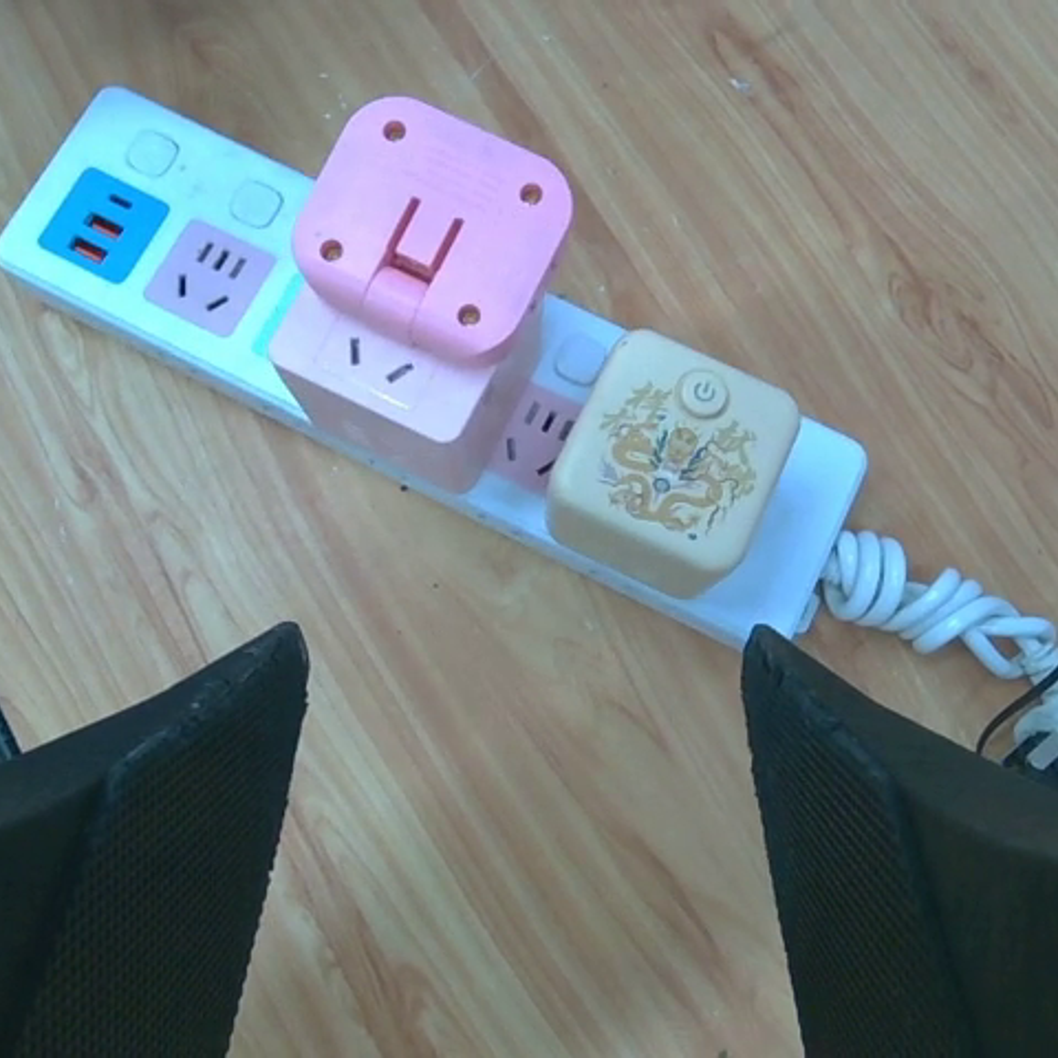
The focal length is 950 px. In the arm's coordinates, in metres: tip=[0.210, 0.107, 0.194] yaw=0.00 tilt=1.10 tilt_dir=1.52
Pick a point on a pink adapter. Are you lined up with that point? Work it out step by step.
Pink adapter: at (435, 214)
Going straight down, the gripper lands at: (493, 699)
Error right in the picture ≈ -0.020 m
Error up in the picture ≈ 0.119 m
Picture right, in the arm's axes = (cos(yaw), sin(yaw)) = (cos(0.00), sin(0.00)) = (1.000, 0.000)
Picture up, in the arm's axes = (-sin(yaw), cos(yaw)) = (0.000, 1.000)
Move = error right × picture right + error up × picture up = -0.020 × (1.000, 0.000) + 0.119 × (0.000, 1.000) = (-0.020, 0.119) m
New position = tip + move = (0.210, 0.107) + (-0.020, 0.119) = (0.190, 0.226) m
Length of the move = √((-0.020)² + 0.119²) = 0.121 m
Lined up (within 0.02 m)? 0.121 ≥ 0.02, so no
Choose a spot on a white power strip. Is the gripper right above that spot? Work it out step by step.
White power strip: at (181, 177)
Going straight down, the gripper lands at: (493, 699)
Error right in the picture ≈ -0.112 m
Error up in the picture ≈ 0.177 m
Picture right, in the arm's axes = (cos(yaw), sin(yaw)) = (cos(0.00), sin(0.00)) = (1.000, 0.000)
Picture up, in the arm's axes = (-sin(yaw), cos(yaw)) = (0.000, 1.000)
Move = error right × picture right + error up × picture up = -0.112 × (1.000, 0.000) + 0.177 × (0.000, 1.000) = (-0.112, 0.177) m
New position = tip + move = (0.210, 0.107) + (-0.112, 0.177) = (0.098, 0.284) m
Length of the move = √((-0.112)² + 0.177²) = 0.209 m
Lined up (within 0.02 m)? 0.209 ≥ 0.02, so no
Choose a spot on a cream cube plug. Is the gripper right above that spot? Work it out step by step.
Cream cube plug: at (675, 452)
Going straight down, the gripper lands at: (493, 699)
Error right in the picture ≈ 0.046 m
Error up in the picture ≈ 0.062 m
Picture right, in the arm's axes = (cos(yaw), sin(yaw)) = (cos(0.00), sin(0.00)) = (1.000, 0.000)
Picture up, in the arm's axes = (-sin(yaw), cos(yaw)) = (0.000, 1.000)
Move = error right × picture right + error up × picture up = 0.046 × (1.000, 0.000) + 0.062 × (0.000, 1.000) = (0.046, 0.062) m
New position = tip + move = (0.210, 0.107) + (0.046, 0.062) = (0.256, 0.169) m
Length of the move = √(0.046² + 0.062²) = 0.077 m
Lined up (within 0.02 m)? 0.077 ≥ 0.02, so no
